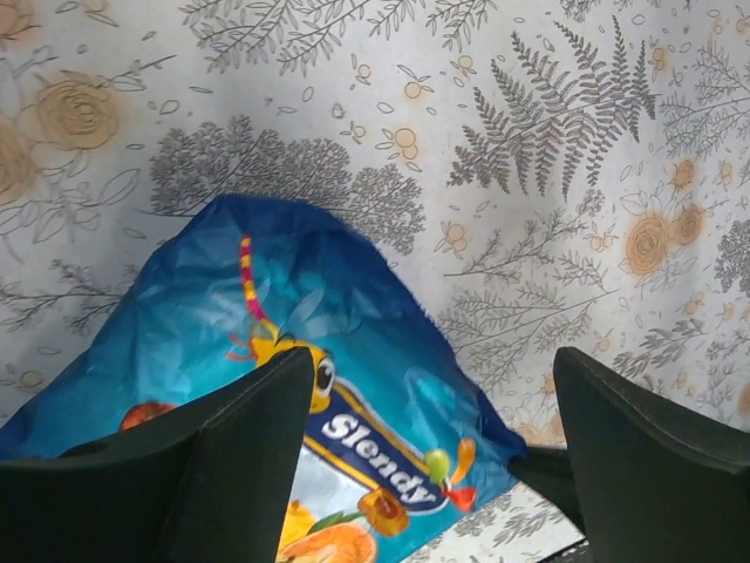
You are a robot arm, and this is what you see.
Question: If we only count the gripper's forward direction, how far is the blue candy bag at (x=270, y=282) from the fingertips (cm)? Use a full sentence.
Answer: Only counting the approach direction, the blue candy bag at (x=270, y=282) is forward of the fingertip plane by 4.8 centimetres.

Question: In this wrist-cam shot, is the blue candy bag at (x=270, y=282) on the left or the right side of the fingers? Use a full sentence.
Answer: Relative to my fingers, the blue candy bag at (x=270, y=282) is on my left.

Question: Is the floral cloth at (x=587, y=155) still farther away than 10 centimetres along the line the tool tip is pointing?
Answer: yes

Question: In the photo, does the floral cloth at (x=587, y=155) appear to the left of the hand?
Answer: no

